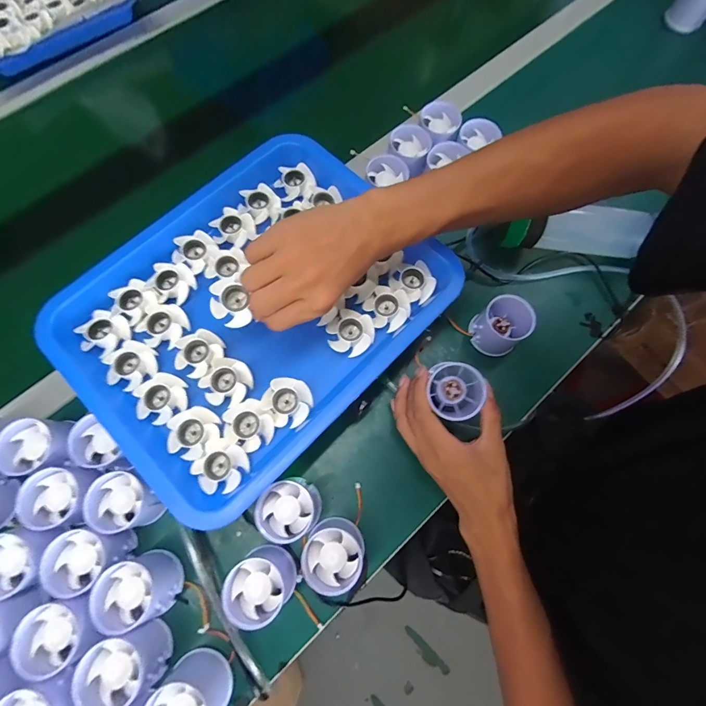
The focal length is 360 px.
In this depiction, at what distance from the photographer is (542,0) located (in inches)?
26.33

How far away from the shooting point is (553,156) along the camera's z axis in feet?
0.90

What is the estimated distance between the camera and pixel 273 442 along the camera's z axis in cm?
32.2

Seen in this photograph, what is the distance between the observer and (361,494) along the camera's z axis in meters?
0.37

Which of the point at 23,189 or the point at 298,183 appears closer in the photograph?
the point at 298,183

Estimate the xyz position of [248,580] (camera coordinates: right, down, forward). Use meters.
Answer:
(-0.092, 0.199, 0.318)

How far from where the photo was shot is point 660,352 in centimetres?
62.9

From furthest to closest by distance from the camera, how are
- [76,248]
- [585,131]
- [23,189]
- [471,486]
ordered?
1. [76,248]
2. [23,189]
3. [471,486]
4. [585,131]

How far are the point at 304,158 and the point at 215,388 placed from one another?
26.2 cm

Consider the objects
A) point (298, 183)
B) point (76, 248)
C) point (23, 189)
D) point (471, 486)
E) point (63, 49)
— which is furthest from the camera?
point (76, 248)

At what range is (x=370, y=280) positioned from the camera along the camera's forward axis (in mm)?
354

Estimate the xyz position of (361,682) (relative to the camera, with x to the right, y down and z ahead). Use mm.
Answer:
(20, 833, 918)

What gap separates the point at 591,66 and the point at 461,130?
49.9cm

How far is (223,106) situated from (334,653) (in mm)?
1465

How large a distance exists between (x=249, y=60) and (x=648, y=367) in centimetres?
121.2

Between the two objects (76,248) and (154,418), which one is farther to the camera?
(76,248)

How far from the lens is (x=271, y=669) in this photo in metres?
0.33

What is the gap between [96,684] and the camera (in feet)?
0.97

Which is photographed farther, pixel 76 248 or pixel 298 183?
pixel 76 248

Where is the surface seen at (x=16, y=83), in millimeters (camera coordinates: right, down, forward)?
(-519, -416, 561)

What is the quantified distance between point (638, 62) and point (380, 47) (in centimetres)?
69.2

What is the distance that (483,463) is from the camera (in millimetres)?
318

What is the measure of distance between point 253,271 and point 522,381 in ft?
1.13
